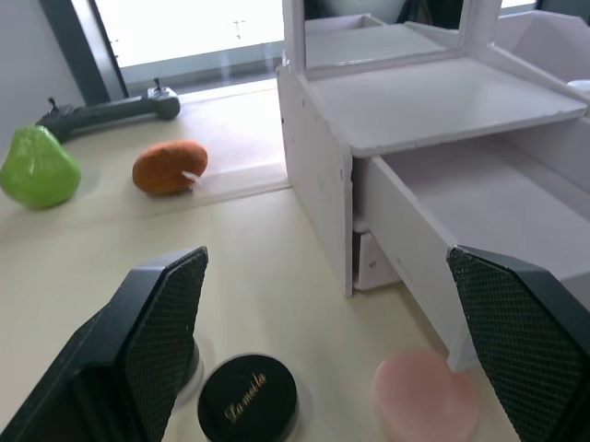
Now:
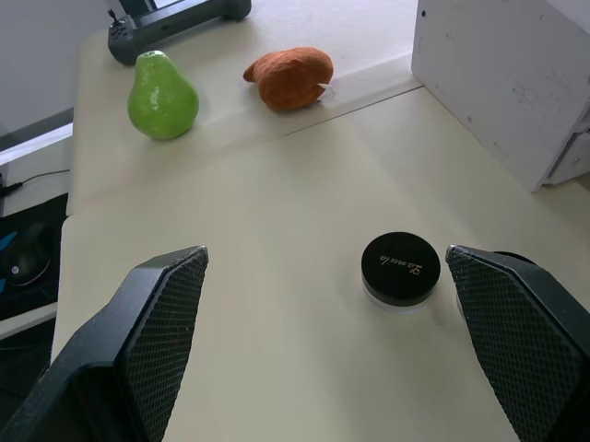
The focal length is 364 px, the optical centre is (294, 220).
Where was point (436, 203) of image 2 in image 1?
[245, 295]
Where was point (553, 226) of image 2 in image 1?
[350, 333]
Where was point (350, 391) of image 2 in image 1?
out of view
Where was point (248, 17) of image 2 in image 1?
[177, 117]
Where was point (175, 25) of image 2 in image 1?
[105, 116]
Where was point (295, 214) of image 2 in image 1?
[107, 292]
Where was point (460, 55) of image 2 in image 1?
[299, 156]
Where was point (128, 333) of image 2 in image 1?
on the gripper
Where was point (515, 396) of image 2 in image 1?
on the gripper
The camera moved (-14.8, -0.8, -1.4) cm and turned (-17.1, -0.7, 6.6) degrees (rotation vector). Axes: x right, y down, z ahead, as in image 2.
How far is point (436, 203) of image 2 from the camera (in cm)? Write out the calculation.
In image 1: (245, 295)
Lens distortion: small
With the camera's turn undone = (245, 295) rotated by (17.1, 0.7, -6.6) degrees = (253, 190)
Parallax in x = 253 − 436 = -183 px
Pixels from centre = 253 − 294 = -41 px
Depth = (focal length × move right − pixels from centre × move ahead) / parallax = (364 × (-14.8) − (-41) × (-1.4)) / (-183) = (-5387.2 − 57.4) / (-183) = -5444.6 / (-183) = 29.8 cm
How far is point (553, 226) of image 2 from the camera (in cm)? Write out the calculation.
In image 1: (350, 333)
Lens distortion: small
With the camera's turn undone = (350, 333) rotated by (17.1, 0.7, -6.6) degrees = (358, 214)
Parallax in x = 358 − 553 = -195 px
Pixels from centre = 358 − 294 = 64 px
Depth = (focal length × move right − pixels from centre × move ahead) / parallax = (364 × (-14.8) − 64 × (-1.4)) / (-195) = (-5387.2 − (-89.6)) / (-195) = -5297.6 / (-195) = 27.2 cm
